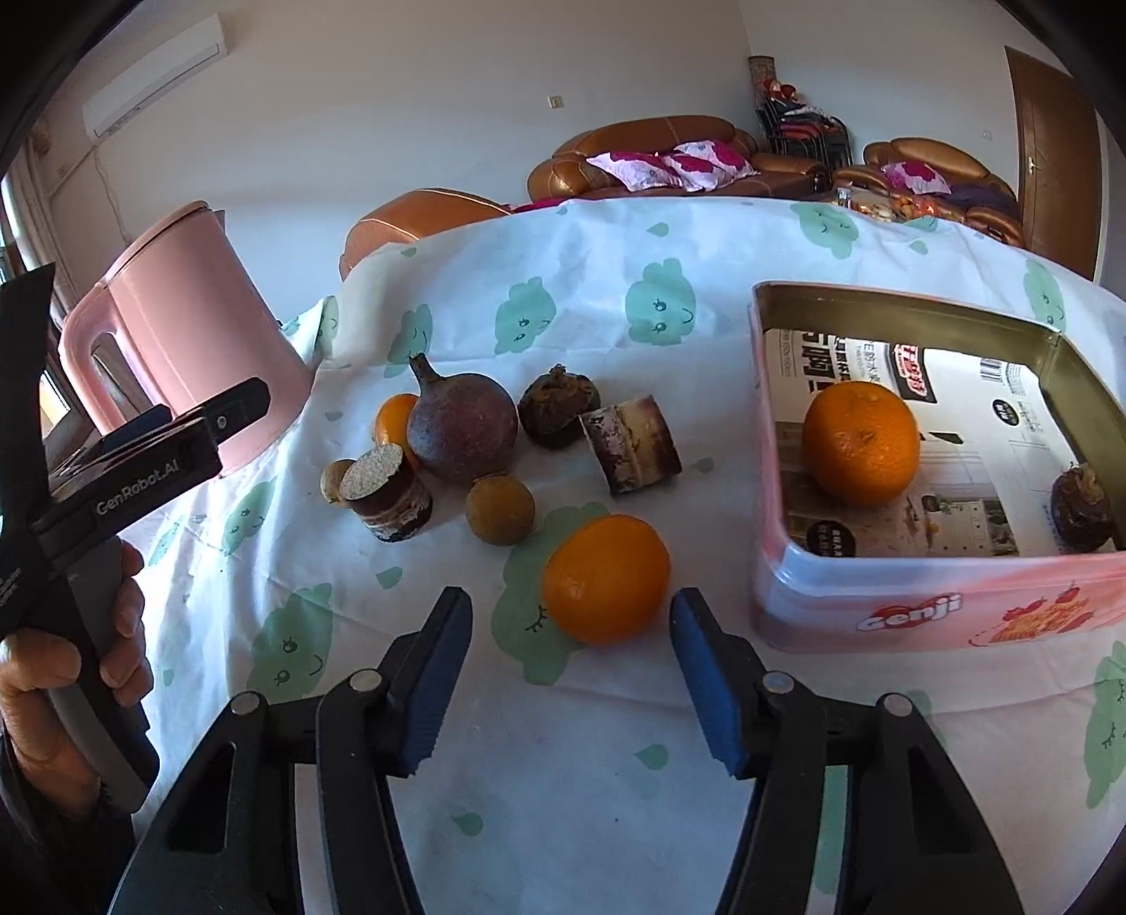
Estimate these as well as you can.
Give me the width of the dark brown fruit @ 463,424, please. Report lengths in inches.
about 2 in

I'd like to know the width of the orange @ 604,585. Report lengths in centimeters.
about 4 cm

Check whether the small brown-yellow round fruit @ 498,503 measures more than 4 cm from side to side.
nope

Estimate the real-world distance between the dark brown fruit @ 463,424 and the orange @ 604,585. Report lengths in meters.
about 0.09 m

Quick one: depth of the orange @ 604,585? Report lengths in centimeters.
about 11 cm

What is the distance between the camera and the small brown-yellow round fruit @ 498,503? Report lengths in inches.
about 6 in

